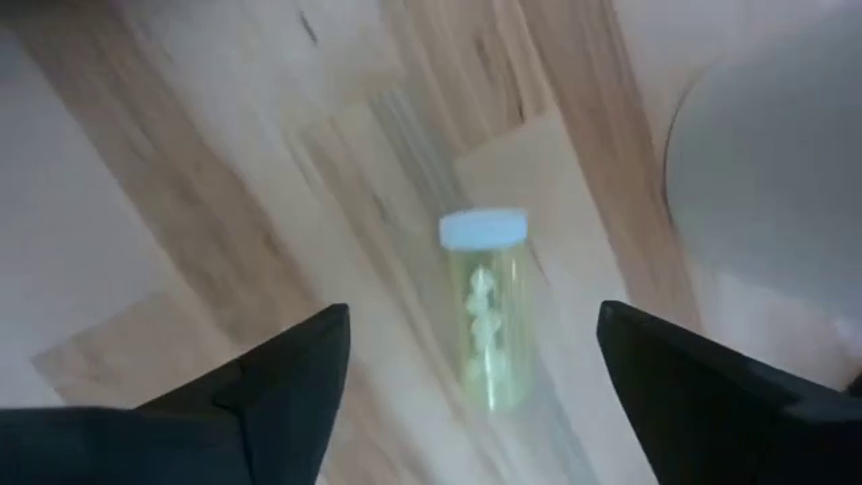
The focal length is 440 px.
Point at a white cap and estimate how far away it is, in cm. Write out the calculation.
Position in the image: (484, 229)
Edges: (439, 232), (526, 227)
Span in pixels = √((526 - 439)² + (232 - 227)²) = 87 px
True span ≈ 3.0 cm
Depth = focal length · true span / span in pixels = 440 · 3.0 / 87 = 15.2 cm
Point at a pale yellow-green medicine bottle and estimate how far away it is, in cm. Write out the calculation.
Position in the image: (488, 330)
Edges: (482, 207), (491, 412)
Span in pixels = √((491 - 482)² + (412 - 207)²) = 205 px
True span ≈ 7.7 cm
Depth = focal length · true span / span in pixels = 440 · 7.7 / 205 = 16.5 cm
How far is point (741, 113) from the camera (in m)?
0.141
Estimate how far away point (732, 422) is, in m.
0.063
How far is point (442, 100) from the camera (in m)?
0.140
